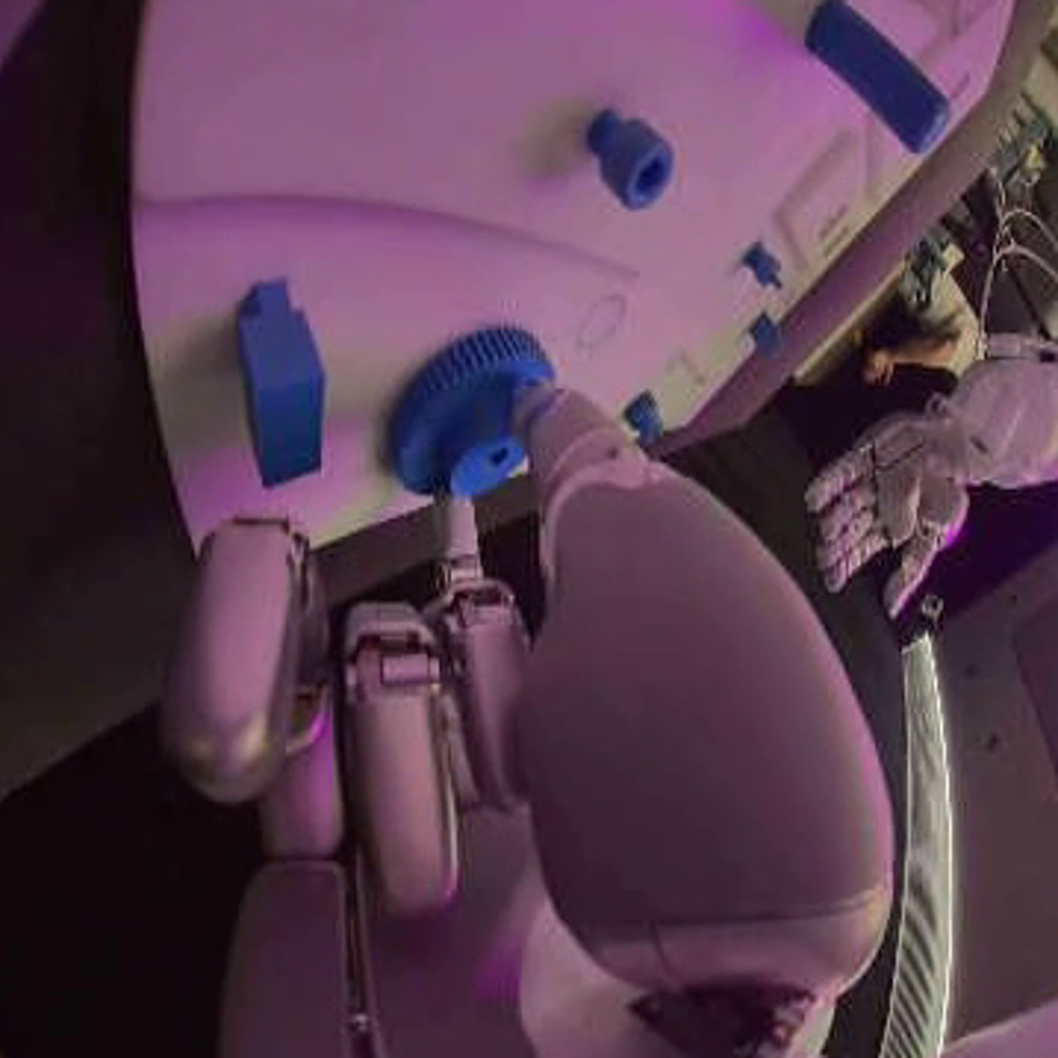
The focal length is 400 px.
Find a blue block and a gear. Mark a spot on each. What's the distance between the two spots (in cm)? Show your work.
Blue block: pixel (281, 381), depth ≈ 5.0 cm
Gear: pixel (467, 414), depth ≈ 11.3 cm
Gap across the image ≈ 2.1 cm
Depth gap = 11.3 - 5.0 = 6.3 cm
Straight-line distance = √(gap across the image² + depth gap²) = √(2.1² + 6.3²) = 6.6 cm
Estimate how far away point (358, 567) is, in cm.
18.9
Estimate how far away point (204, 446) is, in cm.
7.0
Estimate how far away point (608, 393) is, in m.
0.20
